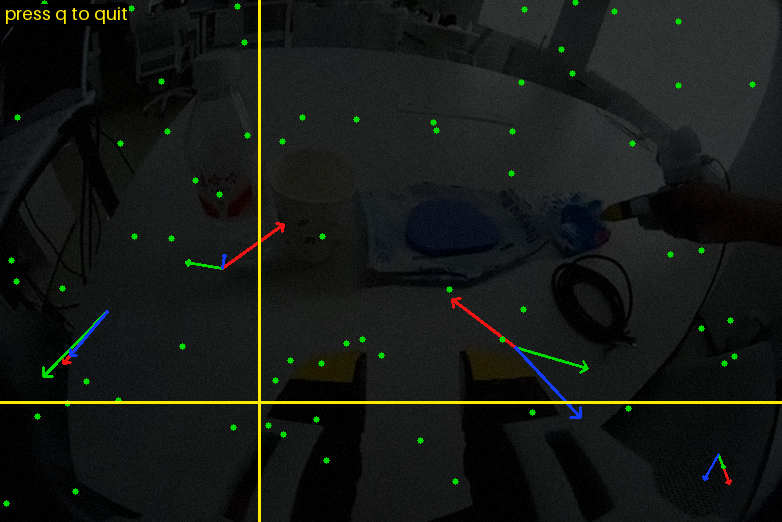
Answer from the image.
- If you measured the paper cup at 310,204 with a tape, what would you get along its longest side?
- Probably 9.8 centimeters.
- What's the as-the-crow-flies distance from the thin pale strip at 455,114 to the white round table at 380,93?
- Looks like 17.0 centimeters.
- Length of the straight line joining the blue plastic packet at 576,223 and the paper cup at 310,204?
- Looks like 34.1 centimeters.
